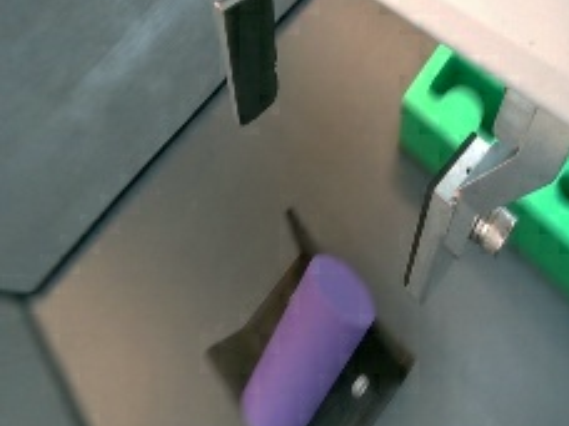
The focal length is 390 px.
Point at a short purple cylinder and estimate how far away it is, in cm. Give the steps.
Pixel: (330, 310)
Opposite edges: (272, 337), (338, 373)
Apparent size = sqrt((338 - 272)**2 + (373 - 337)**2) = 75 px
Physical size ~ 4.7 cm
Depth = focal length * physical size / apparent size = 390 * 4.7 / 75 = 24.4 cm
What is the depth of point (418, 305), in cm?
32.8
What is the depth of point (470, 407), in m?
0.303
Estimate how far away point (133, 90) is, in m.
0.379
